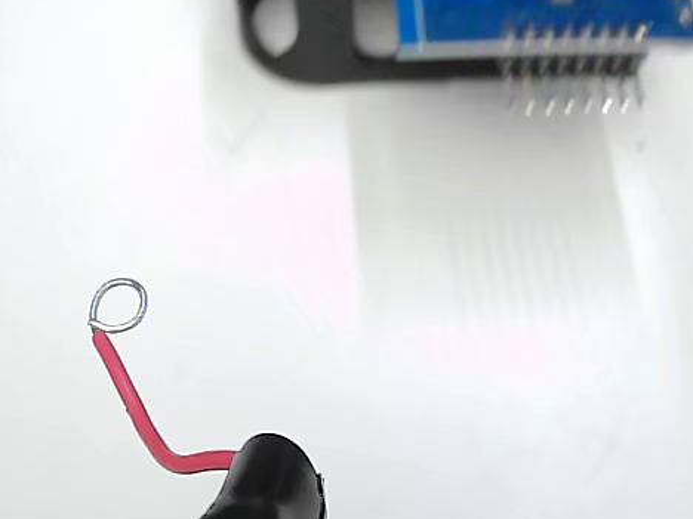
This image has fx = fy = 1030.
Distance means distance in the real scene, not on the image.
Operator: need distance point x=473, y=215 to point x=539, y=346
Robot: Around 5.0 centimetres
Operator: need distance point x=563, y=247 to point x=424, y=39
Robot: Around 9.1 centimetres
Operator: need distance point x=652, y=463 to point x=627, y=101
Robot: Around 13.2 centimetres
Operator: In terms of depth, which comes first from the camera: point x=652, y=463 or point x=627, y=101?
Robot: Point x=652, y=463
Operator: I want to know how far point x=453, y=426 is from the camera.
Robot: Around 29.4 centimetres
